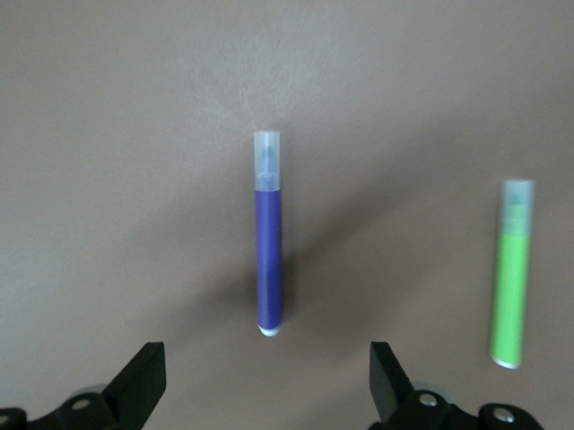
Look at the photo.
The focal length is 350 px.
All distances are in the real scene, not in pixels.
**Straight-line distance, the point at (417, 169) to the point at (390, 208)? No need to be exact. Write numbers in words.**
three centimetres

**how far is the point at (100, 150) from the point at (60, 202) in real life
No need to be exact. Write numbers in words.**
four centimetres

**Depth to the point at (142, 116), please. No need to be exact. Write numbers in words.**
twenty-one centimetres

**Where along the depth axis is the point at (100, 150), counting from the camera? No need to be exact. Write numbers in words.**
twenty-one centimetres

**What distance separates the point at (390, 208) from the camera? No need to be exact. Write numbers in words.**
twenty-two centimetres

